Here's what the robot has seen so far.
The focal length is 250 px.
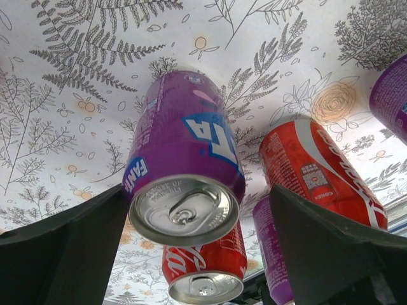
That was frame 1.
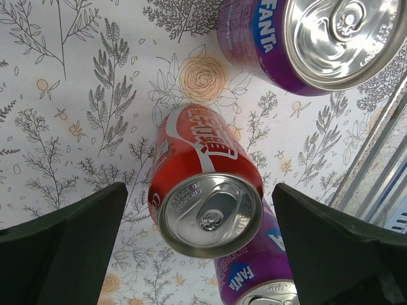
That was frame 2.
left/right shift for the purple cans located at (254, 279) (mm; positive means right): +36
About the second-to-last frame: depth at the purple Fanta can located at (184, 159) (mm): 109
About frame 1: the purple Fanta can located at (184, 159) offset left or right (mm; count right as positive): -5
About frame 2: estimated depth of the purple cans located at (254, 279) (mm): 158
